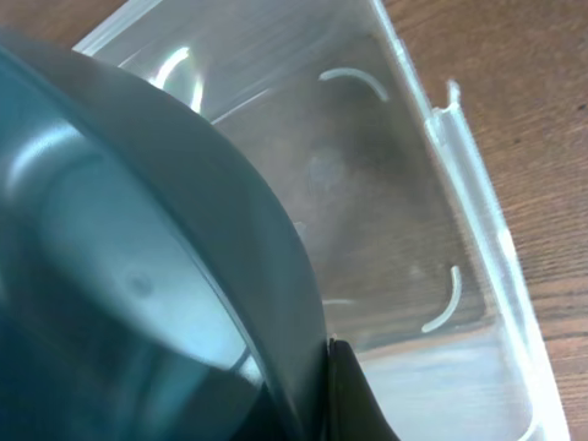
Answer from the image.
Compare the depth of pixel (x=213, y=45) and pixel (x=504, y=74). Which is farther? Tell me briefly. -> Pixel (x=213, y=45) is the more distant one.
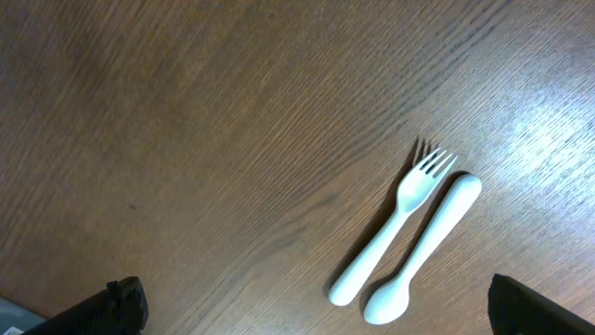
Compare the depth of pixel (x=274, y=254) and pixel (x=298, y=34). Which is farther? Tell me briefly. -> Pixel (x=274, y=254) is the more distant one.
